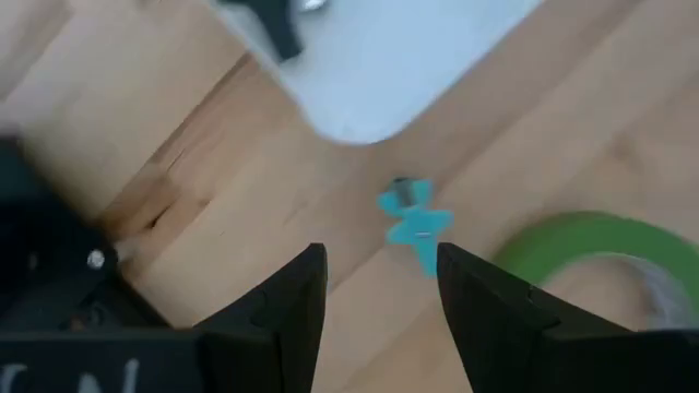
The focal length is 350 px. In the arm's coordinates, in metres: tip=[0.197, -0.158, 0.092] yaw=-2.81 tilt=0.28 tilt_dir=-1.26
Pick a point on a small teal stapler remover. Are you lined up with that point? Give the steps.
Small teal stapler remover: at (413, 218)
Going straight down, the gripper lands at: (368, 219)
Error right in the image ≈ 0.026 m
Error up in the image ≈ 0.002 m
Image right, in the arm's axes = (cos(yaw), sin(yaw)) = (cos(-2.81), sin(-2.81)) = (-0.946, -0.326)
Image up, in the arm's axes = (-sin(yaw), cos(yaw)) = (0.326, -0.946)
Move = error right * image right + error up * image up = 0.026 * (-0.946, -0.326) + 0.002 * (0.326, -0.946) = (-0.024, -0.010) m
Target = tip + move = (0.197, -0.158) + (-0.024, -0.010) = (0.173, -0.168) m
Distance to move = sqrt((-0.024)^2 + (-0.010)^2) = 0.026 m
Lined up (within 0.02 m)? 0.026 >= 0.02, so no
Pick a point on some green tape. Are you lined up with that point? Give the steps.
Green tape: at (595, 251)
Going straight down, the gripper lands at: (368, 219)
Error right in the image ≈ 0.121 m
Error up in the image ≈ -0.014 m
Image right, in the arm's axes = (cos(yaw), sin(yaw)) = (cos(-2.81), sin(-2.81)) = (-0.946, -0.326)
Image up, in the arm's axes = (-sin(yaw), cos(yaw)) = (0.326, -0.946)
Move = error right * image right + error up * image up = 0.121 * (-0.946, -0.326) + (-0.014) * (0.326, -0.946) = (-0.119, -0.026) m
Target = tip + move = (0.197, -0.158) + (-0.119, -0.026) = (0.078, -0.184) m
Distance to move = sqrt((-0.119)^2 + (-0.026)^2) = 0.122 m
Lined up (within 0.02 m)? 0.122 >= 0.02, so no
